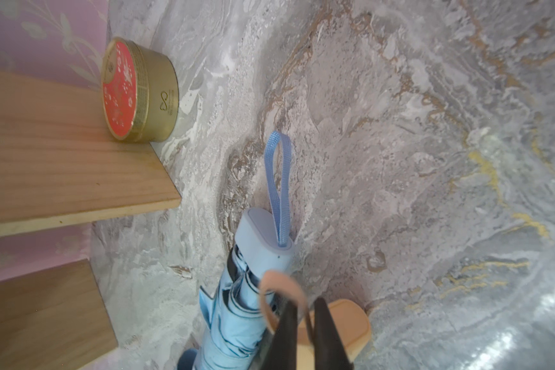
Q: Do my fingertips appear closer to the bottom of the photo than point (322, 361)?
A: no
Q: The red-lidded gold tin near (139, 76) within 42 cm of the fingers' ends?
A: yes
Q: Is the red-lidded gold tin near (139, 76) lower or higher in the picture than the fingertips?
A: higher
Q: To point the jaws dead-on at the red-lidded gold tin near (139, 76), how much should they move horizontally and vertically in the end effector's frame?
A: left: 15.9 cm and up: 8.5 cm
